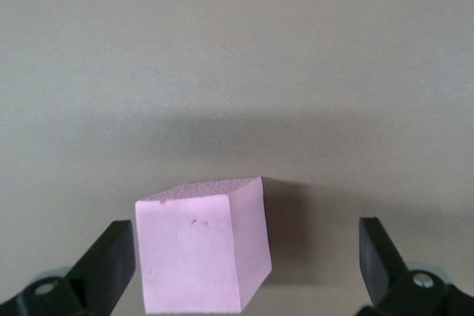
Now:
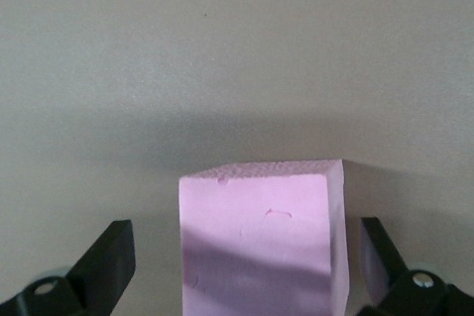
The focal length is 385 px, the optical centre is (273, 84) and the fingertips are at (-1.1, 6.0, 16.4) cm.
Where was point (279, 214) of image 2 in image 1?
[201, 222]
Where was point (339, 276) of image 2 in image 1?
[251, 266]
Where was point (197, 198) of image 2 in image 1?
[147, 215]
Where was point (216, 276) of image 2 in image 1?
[163, 268]
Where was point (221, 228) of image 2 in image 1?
[164, 233]
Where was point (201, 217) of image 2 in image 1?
[151, 227]
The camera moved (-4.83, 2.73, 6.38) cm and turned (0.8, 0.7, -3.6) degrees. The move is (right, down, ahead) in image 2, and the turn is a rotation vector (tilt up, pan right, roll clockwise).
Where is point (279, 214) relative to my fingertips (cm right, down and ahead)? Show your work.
Match in image 1: (201, 222)
Lens distortion: small
With the camera's turn undone = (201, 222) rotated by (-0.8, -0.7, 3.6) degrees = (187, 223)
Shift in x = 187 - 279 = -92 px
Pixels from centre = 187 - 273 = -86 px
Depth = (focal length * move right - pixels from centre * move ahead) / shift = (385 * (-4.83) - (-86) * 6.38) / (-92) = (-1859.55 - (-548.68)) / (-92) = -1310.87 / (-92) = 14.2 cm
Right of the camera = (x - centre x) * depth / focal length = (279 - 273) * 14.2 / 385 = 0.2 cm
Down from the camera = (y - centre y) * depth / focal length = (214 - 84) * 14.2 / 385 = 4.8 cm
From the fingertips = (right, down, depth) - fingertips = (0.2, 4.8, 14.2) - (-1.1, 6.0, 16.4) = (1.3, -1.2, -2.2) cm
Between the fingers? maybe
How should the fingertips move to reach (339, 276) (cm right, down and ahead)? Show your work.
Match in image 1: (251, 266)
Lens distortion: small
With the camera's turn undone = (251, 266) rotated by (-0.8, -0.7, 3.6) degrees = (234, 271)
Shift in x = 234 - 339 = -105 px
Pixels from centre = 234 - 273 = -39 px
Depth = (focal length * move right - pixels from centre * move ahead) / shift = (385 * (-4.83) - (-39) * 6.38) / (-105) = (-1859.55 - (-248.82)) / (-105) = -1610.73 / (-105) = 15.3 cm
Right of the camera = (x - centre x) * depth / focal length = (339 - 273) * 15.3 / 385 = 2.6 cm
Down from the camera = (y - centre y) * depth / focal length = (276 - 84) * 15.3 / 385 = 7.6 cm
From the fingertips = (right, down, depth) - fingertips = (2.6, 7.6, 15.3) - (-1.1, 6.0, 16.4) = (3.7, 1.6, -1.1) cm
Between the fingers? maybe
